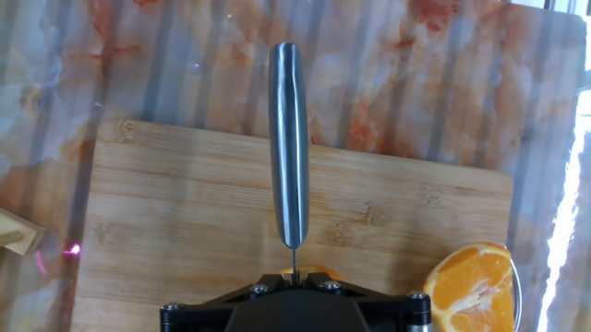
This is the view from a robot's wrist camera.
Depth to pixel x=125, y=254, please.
About 32.5 cm.
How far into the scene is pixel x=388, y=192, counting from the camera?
Estimated at 34.1 cm.
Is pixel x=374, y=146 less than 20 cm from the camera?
nope
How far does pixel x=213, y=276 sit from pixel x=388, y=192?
It's about 15.5 cm.
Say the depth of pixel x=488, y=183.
The camera is 34.8 cm from pixel x=488, y=183.
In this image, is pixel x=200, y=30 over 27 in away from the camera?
nope
